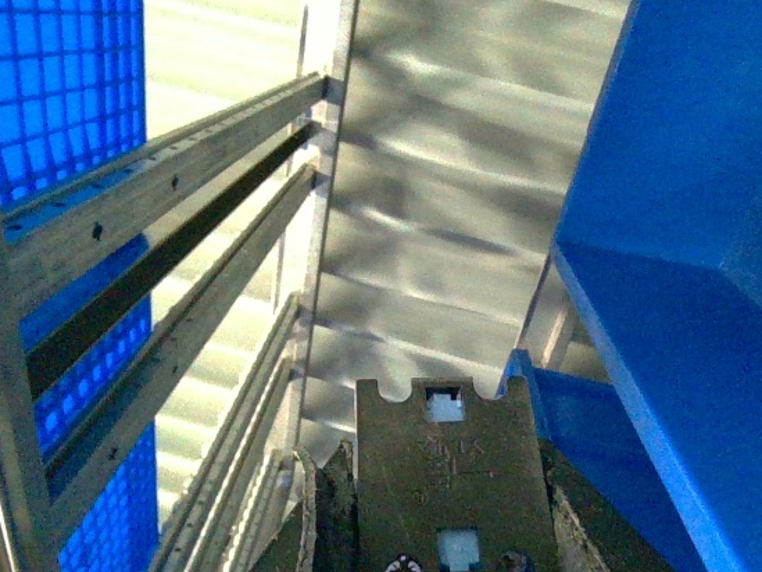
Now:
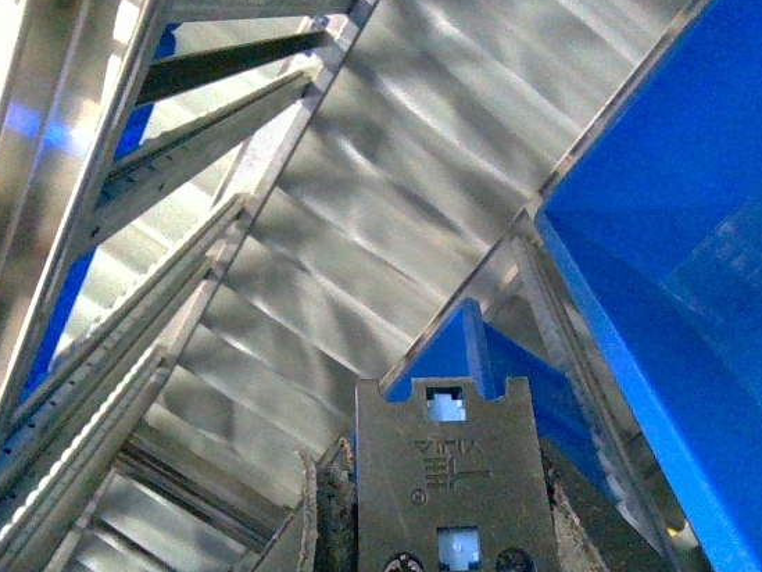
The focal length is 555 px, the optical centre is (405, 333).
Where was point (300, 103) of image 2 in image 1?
[313, 193]
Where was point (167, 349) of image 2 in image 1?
[282, 452]
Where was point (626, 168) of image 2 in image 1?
[629, 165]
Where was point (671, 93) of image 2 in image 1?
[645, 72]
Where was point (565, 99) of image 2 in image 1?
[566, 82]
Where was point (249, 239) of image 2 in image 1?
[316, 328]
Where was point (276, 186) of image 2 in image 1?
[323, 274]
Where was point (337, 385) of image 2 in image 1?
hidden
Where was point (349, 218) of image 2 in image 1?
[400, 277]
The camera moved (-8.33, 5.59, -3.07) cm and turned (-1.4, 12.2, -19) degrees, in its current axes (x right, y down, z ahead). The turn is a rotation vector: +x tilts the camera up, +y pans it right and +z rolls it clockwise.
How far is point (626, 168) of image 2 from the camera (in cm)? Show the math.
In image 1: (629, 165)
Lens distortion: small
Without the rotation = (629, 165) rotated by (1.4, -12.2, 19) degrees = (544, 221)
Parallax in x = 544 - 626 = -82 px
Pixels from centre = 544 - 405 = 139 px
Depth = (focal length * move right - pixels from centre * move ahead) / parallax = (555 * (-8.33) - 139 * (-3.07)) / (-82) = (-4623.15 - (-426.73)) / (-82) = -4196.42 / (-82) = 51.2 cm
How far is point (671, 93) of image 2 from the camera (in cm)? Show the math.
In image 1: (645, 72)
Lens distortion: small
Without the rotation = (645, 72) rotated by (1.4, -12.2, 19) degrees = (585, 145)
Parallax in x = 585 - 671 = -86 px
Pixels from centre = 585 - 405 = 180 px
Depth = (focal length * move right - pixels from centre * move ahead) / parallax = (555 * (-8.33) - 180 * (-3.07)) / (-86) = (-4623.15 - (-552.6)) / (-86) = -4070.55 / (-86) = 47.3 cm
